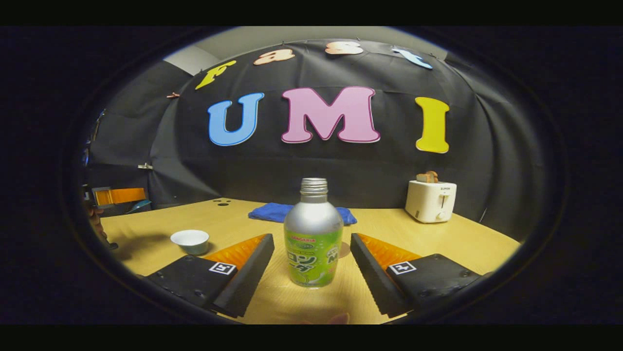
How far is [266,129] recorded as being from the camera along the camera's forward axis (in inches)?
24.08

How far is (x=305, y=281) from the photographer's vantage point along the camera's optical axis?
164 millimetres

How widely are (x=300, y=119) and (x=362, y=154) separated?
295mm

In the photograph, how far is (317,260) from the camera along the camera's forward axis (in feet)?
0.50

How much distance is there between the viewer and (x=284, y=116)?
590 mm

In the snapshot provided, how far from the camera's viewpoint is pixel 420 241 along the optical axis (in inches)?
11.79

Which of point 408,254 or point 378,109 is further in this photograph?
point 378,109

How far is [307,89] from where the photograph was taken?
553mm

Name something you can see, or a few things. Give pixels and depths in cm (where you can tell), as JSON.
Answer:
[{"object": "white teacup", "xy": [190, 241]}, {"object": "upright water bottle", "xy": [313, 234]}, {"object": "white toaster", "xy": [430, 201], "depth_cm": 36.4}]

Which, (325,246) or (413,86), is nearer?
(325,246)

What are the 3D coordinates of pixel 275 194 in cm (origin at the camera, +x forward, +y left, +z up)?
(66.1, 16.3, -7.6)

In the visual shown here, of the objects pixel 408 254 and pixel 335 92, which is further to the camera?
pixel 335 92

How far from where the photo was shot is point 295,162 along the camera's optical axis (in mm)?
620

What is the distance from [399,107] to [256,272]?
2.293 ft

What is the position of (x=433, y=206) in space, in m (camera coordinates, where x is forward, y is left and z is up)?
(0.359, -0.369, -0.095)

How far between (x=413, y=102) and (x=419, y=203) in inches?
18.48

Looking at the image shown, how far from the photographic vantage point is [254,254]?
0.10 m

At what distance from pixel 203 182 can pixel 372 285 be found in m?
0.92
